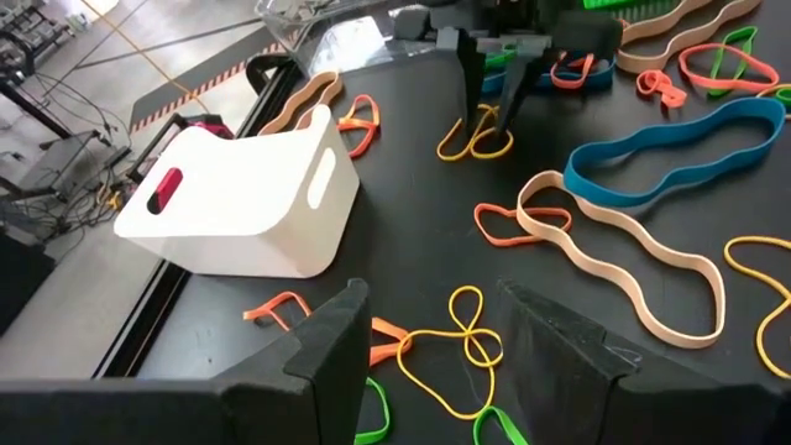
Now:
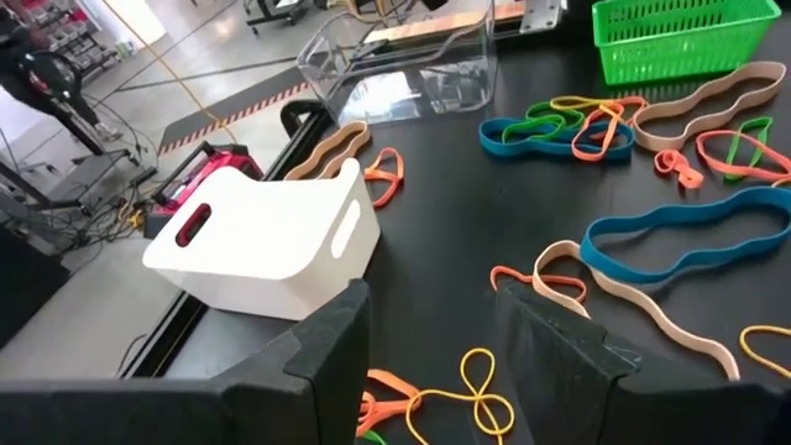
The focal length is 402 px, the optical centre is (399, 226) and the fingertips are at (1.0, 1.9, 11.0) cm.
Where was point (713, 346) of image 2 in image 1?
[699, 261]
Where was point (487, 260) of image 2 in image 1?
[470, 197]
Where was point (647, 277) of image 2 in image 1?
[631, 200]
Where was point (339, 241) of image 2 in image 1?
[315, 191]
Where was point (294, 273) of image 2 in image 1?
[270, 227]
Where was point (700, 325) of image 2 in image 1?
[685, 242]
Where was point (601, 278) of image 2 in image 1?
[585, 205]
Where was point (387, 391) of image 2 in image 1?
[378, 336]
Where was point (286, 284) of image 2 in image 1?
[262, 239]
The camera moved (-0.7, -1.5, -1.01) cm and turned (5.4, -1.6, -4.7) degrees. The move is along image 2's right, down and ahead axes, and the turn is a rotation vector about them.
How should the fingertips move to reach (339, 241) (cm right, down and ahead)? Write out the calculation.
In image 1: (315, 191)
Lens distortion: small
Corrected for the turn = (315, 191) rotated by (-5.4, 1.6, 4.7) degrees = (329, 223)
Parallax in y = 223 - 241 = -18 px
Pixels from centre = 223 - 226 = -3 px
Depth = (focal length * move down - pixels from centre * move ahead) / parallax = (402 * (-1.5) - (-3) * (-1.01)) / (-18) = (-603 - 3.03) / (-18) = -606.03 / (-18) = 33.7 cm
Right of the camera = (x - centre x) * depth / focal length = (339 - 399) * 33.7 / 402 = -5.0 cm
Down from the camera = (y - centre y) * depth / focal length = (241 - 226) * 33.7 / 402 = 1.3 cm
Offset = (right, down, depth) - fingertips = (-5.0, 1.3, 33.7) - (1.0, 1.9, 11.0) = (-6.0, -0.6, 22.7) cm
Between the fingers? no
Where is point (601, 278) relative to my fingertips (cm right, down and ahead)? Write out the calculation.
In image 1: (585, 205)
Lens distortion: small
Corrected for the turn = (585, 205) rotated by (-5.4, 1.6, 4.7) degrees = (599, 259)
Parallax in y = 259 - 278 = -19 px
Pixels from centre = 259 - 226 = 33 px
Depth = (focal length * move down - pixels from centre * move ahead) / parallax = (402 * (-1.5) - 33 * (-1.01)) / (-19) = (-603 - (-33.33)) / (-19) = -569.67 / (-19) = 30.0 cm
Right of the camera = (x - centre x) * depth / focal length = (601 - 399) * 30.0 / 402 = 15.1 cm
Down from the camera = (y - centre y) * depth / focal length = (278 - 226) * 30.0 / 402 = 3.9 cm
Offset = (right, down, depth) - fingertips = (15.1, 3.9, 30.0) - (1.0, 1.9, 11.0) = (14.1, 2.0, 19.0) cm
Between the fingers? no
